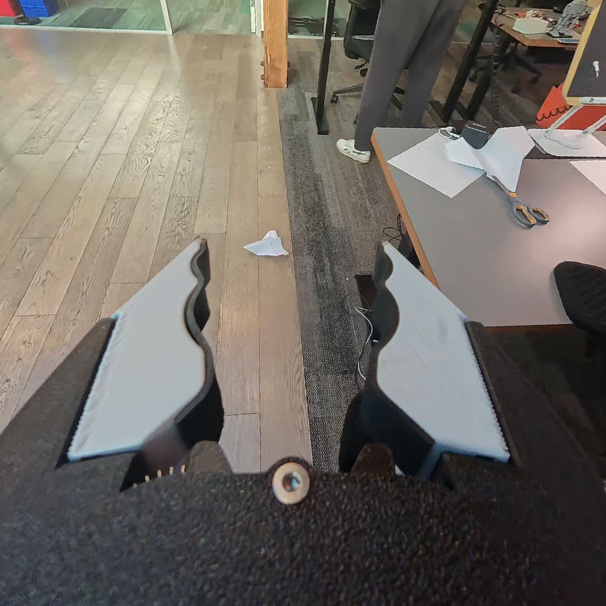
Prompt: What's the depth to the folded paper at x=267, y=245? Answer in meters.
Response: 1.574 m

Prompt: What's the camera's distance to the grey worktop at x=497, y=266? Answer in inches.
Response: 28.4 in

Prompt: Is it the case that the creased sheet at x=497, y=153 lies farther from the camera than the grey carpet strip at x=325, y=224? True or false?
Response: False

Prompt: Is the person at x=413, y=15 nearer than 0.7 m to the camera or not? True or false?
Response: False

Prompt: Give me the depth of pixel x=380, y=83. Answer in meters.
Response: 1.715 m

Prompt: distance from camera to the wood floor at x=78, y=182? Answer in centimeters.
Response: 178.7 cm

